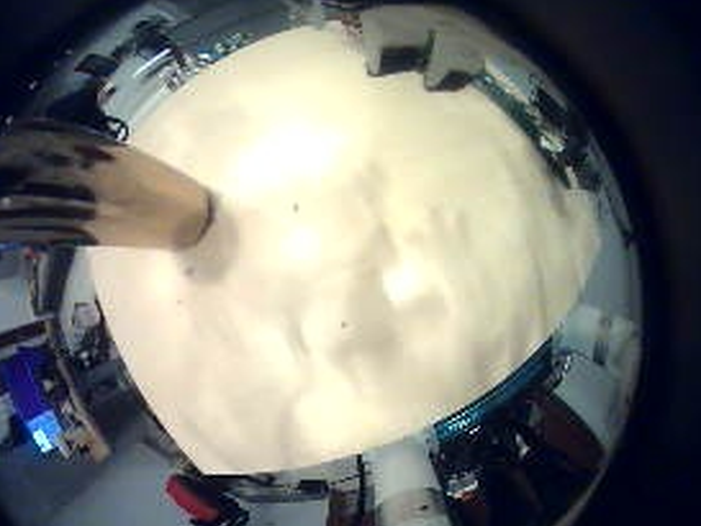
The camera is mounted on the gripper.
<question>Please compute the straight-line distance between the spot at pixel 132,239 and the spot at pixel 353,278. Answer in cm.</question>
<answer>24.7 centimetres</answer>
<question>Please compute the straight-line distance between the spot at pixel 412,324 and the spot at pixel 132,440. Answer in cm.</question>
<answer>261.2 centimetres</answer>
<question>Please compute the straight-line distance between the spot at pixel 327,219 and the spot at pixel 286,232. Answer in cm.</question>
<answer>5.3 centimetres</answer>
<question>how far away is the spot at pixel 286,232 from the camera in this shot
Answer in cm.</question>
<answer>23.3 centimetres</answer>
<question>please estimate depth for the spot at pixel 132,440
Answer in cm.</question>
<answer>46.4 centimetres</answer>
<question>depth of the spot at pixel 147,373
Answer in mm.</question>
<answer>194 millimetres</answer>
